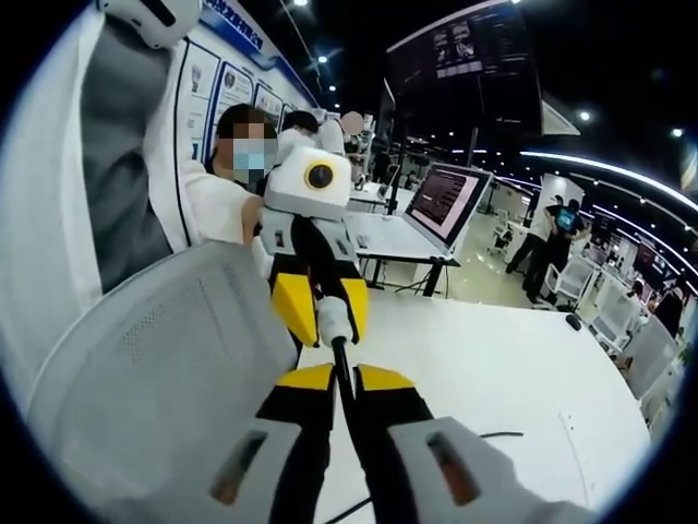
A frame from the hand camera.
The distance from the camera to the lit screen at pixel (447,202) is 612 mm.
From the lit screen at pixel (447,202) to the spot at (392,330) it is 397 mm.
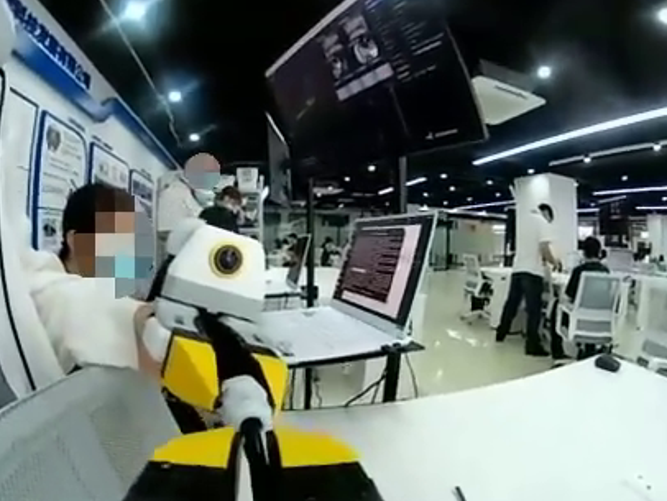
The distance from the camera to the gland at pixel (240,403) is 125 mm.
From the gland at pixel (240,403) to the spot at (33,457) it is 170 mm.
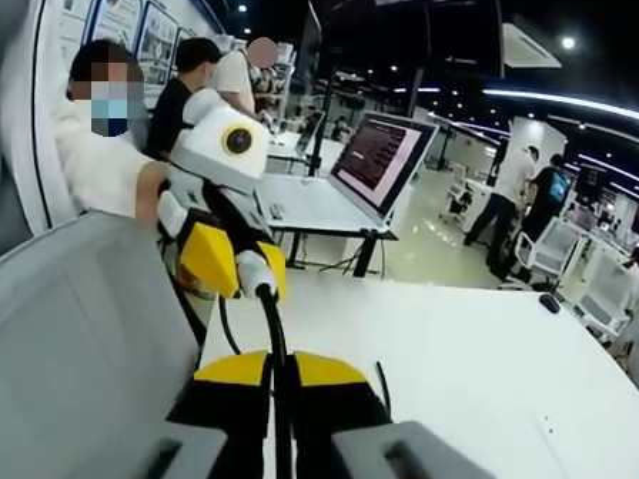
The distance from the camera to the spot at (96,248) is 234 mm.
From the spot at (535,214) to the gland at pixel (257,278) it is 3088 mm.
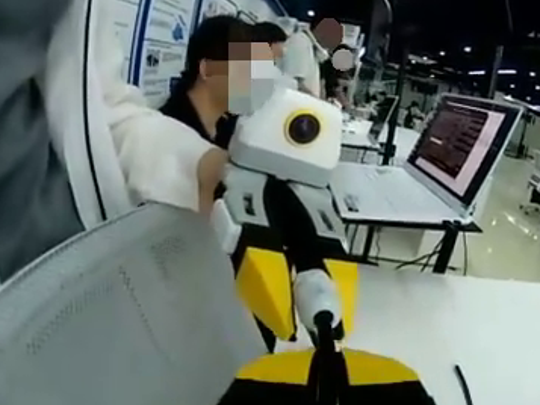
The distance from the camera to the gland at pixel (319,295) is 138 mm.
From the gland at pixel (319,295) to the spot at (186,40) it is 2456 mm.
